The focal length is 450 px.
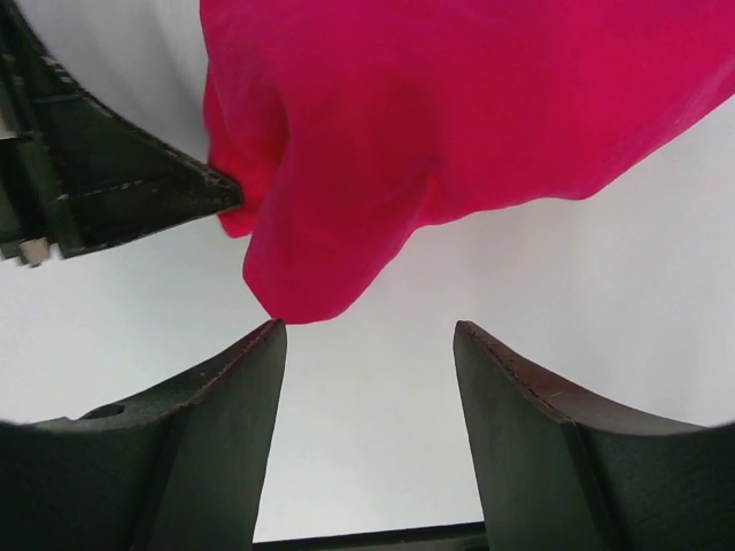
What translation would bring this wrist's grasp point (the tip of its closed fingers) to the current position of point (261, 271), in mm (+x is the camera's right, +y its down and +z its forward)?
(-42, -20, 26)

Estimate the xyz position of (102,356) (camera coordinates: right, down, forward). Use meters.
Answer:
(-0.182, 0.052, 0.299)

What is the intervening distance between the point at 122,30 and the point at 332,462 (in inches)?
11.79

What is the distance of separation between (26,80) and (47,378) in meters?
0.217

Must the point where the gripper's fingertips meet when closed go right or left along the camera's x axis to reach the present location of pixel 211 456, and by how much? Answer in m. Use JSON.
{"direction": "left", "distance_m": 0.029}

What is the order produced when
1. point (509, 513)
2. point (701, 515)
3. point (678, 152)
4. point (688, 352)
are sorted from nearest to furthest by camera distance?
point (701, 515) → point (509, 513) → point (678, 152) → point (688, 352)

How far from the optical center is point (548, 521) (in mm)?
73

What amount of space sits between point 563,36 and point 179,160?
17.3cm

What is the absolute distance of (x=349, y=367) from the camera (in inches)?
11.80

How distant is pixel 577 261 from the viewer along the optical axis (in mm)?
277

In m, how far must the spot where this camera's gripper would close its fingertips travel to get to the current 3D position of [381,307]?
0.138

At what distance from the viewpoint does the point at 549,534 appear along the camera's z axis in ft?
0.248

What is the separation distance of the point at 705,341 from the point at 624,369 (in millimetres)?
54

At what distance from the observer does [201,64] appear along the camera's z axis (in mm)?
249

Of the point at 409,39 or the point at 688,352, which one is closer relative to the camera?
the point at 409,39

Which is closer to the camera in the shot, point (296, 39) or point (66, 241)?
point (296, 39)

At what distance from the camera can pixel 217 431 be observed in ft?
0.283

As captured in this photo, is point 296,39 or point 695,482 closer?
point 695,482

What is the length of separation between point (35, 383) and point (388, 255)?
0.282m

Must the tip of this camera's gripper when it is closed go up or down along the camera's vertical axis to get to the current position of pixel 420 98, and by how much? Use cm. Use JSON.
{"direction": "up", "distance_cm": 7.8}

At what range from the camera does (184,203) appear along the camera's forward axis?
0.224 metres

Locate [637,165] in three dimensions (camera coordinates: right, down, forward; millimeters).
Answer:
(156, -66, 261)

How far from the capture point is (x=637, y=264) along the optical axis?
27.8 cm

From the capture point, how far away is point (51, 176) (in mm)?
179

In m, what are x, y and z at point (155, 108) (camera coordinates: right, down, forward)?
(-0.125, -0.098, 0.255)

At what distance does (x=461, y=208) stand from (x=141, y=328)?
0.230m

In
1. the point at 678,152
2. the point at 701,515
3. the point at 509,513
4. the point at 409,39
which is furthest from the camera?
the point at 678,152
